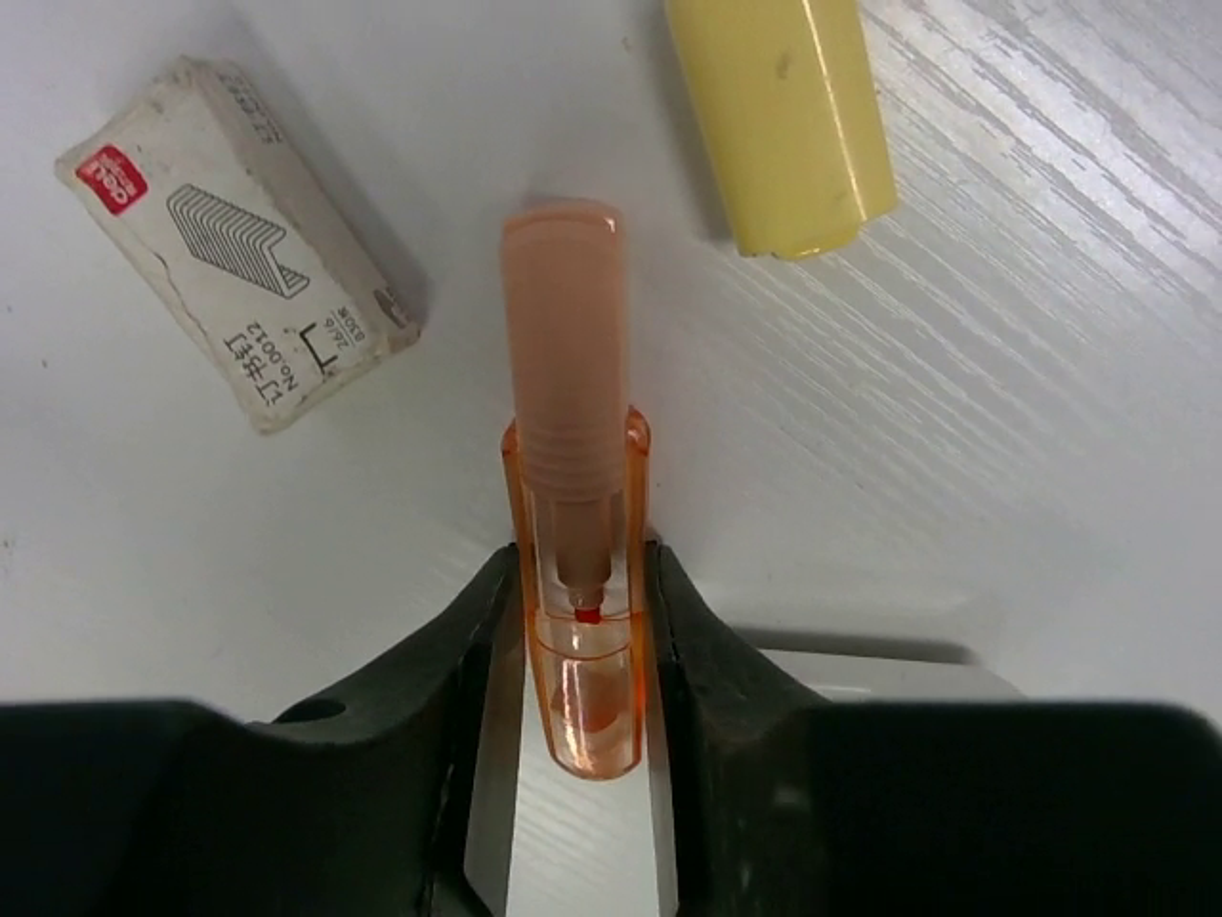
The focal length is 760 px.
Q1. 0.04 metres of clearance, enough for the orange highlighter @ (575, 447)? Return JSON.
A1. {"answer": true}

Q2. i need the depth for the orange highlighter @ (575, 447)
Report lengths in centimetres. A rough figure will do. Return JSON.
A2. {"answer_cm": 13}

